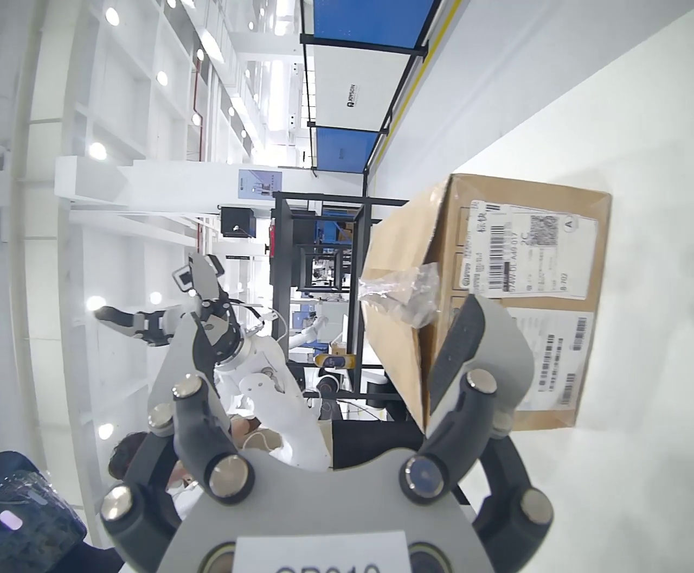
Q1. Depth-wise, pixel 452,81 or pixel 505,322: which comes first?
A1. Looks like pixel 505,322.

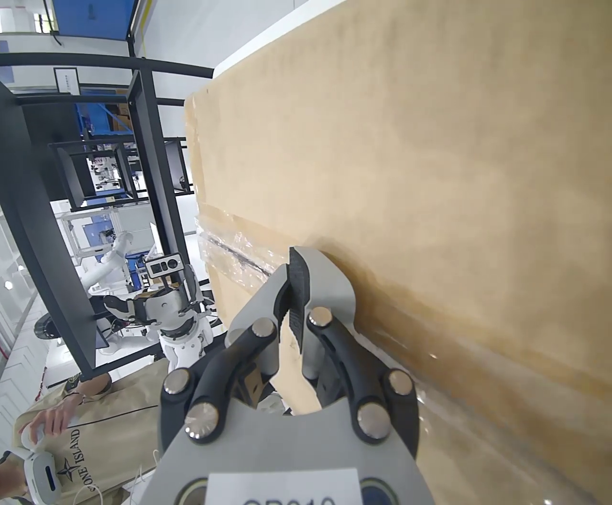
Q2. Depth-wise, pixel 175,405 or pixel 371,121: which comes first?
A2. Looks like pixel 175,405.

